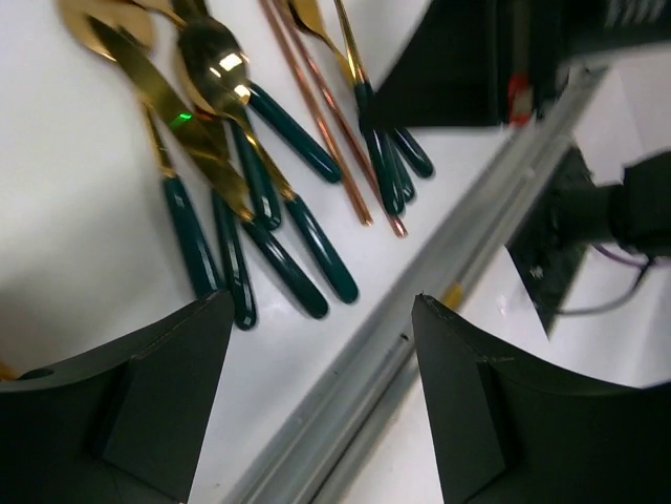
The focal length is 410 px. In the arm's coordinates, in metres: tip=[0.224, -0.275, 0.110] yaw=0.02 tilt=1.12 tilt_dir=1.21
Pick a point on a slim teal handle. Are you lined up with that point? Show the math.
Slim teal handle: pixel (236, 273)
Spot straight below the gripper: (218, 300)
Offset right in the image ≈ 0.006 m
Offset up in the image ≈ 0.015 m
Image right, in the arm's axes = (cos(yaw), sin(yaw)) = (cos(0.02), sin(0.02)) = (1.000, 0.020)
Image up, in the arm's axes = (-sin(yaw), cos(yaw)) = (-0.020, 1.000)
Move = offset right * image right + offset up * image up = 0.006 * (1.000, 0.020) + 0.015 * (-0.020, 1.000) = (0.006, 0.015) m
Goal = tip + move = (0.224, -0.275) + (0.006, 0.015) = (0.230, -0.260) m
Length of the move = sqrt(0.006^2 + 0.015^2) = 0.016 m
Lined up (within 0.02 m)? 0.016 < 0.02, so yes
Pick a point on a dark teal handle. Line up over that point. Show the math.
Dark teal handle: pixel (325, 254)
Spot straight below the gripper: (218, 300)
Offset right in the image ≈ 0.063 m
Offset up in the image ≈ 0.029 m
Image right, in the arm's axes = (cos(yaw), sin(yaw)) = (cos(0.02), sin(0.02)) = (1.000, 0.020)
Image up, in the arm's axes = (-sin(yaw), cos(yaw)) = (-0.020, 1.000)
Move = offset right * image right + offset up * image up = 0.063 * (1.000, 0.020) + 0.029 * (-0.020, 1.000) = (0.062, 0.030) m
Goal = tip + move = (0.224, -0.275) + (0.062, 0.030) = (0.286, -0.245) m
Length of the move = sqrt(0.062^2 + 0.030^2) = 0.069 m
Lined up before moving (within 0.02 m)? 0.069 >= 0.02, so no
